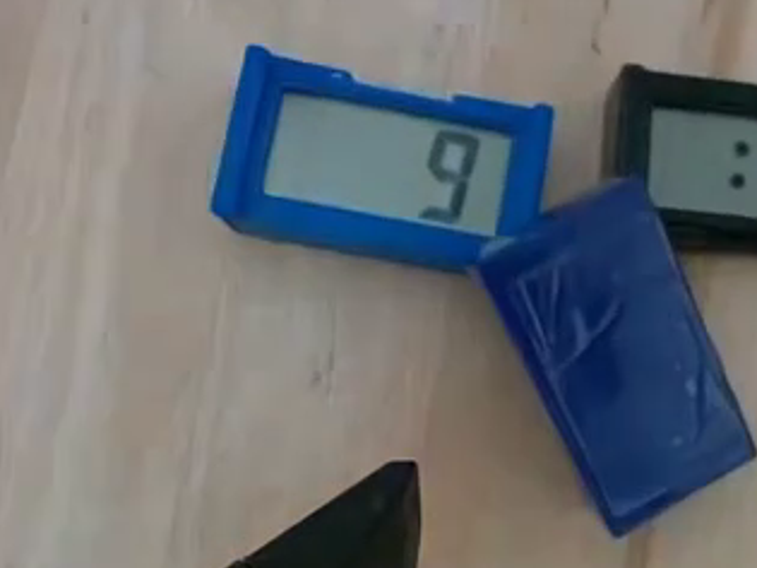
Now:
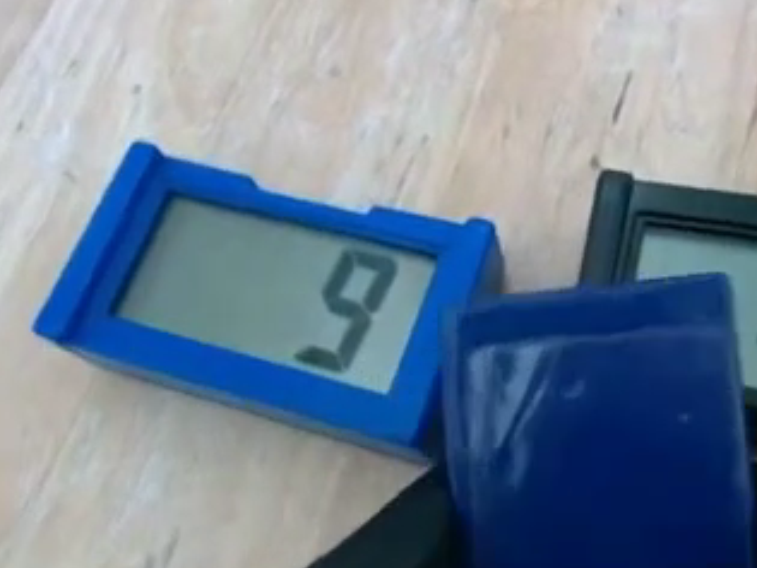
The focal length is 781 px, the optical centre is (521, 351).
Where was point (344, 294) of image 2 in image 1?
[444, 165]
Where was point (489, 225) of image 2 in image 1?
[549, 109]
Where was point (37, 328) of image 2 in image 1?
[213, 209]
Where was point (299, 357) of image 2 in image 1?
[422, 215]
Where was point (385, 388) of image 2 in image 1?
[491, 233]
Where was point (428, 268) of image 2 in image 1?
[506, 142]
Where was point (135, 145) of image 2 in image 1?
[250, 48]
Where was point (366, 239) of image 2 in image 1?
[452, 121]
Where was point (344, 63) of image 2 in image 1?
out of view
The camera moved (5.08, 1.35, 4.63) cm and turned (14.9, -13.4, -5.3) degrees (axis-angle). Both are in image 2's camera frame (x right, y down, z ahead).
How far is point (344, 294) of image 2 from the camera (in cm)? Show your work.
Match in image 1: (444, 165)
Lens distortion: small
Corrected for the turn = (444, 165) rotated by (-14.9, 13.4, 5.3) degrees = (636, 374)
Parallax in x = 636 - 344 = 292 px
Pixels from centre = 636 - 521 = 115 px
Depth = (focal length * move right - pixels from centre * move ahead) / parallax = (781 * 5.08 - 115 * 4.63) / 292 = (3967.48 - 532.45) / 292 = 3435.03 / 292 = 11.8 cm
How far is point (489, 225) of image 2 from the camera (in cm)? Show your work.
Match in image 1: (549, 109)
Lens distortion: small
Corrected for the turn = (549, 109) rotated by (-14.9, 13.4, 5.3) degrees = (745, 327)
Parallax in x = 745 - 489 = 256 px
Pixels from centre = 745 - 521 = 224 px
Depth = (focal length * move right - pixels from centre * move ahead) / parallax = (781 * 5.08 - 224 * 4.63) / 256 = (3967.48 - 1037.12) / 256 = 2930.36 / 256 = 11.4 cm
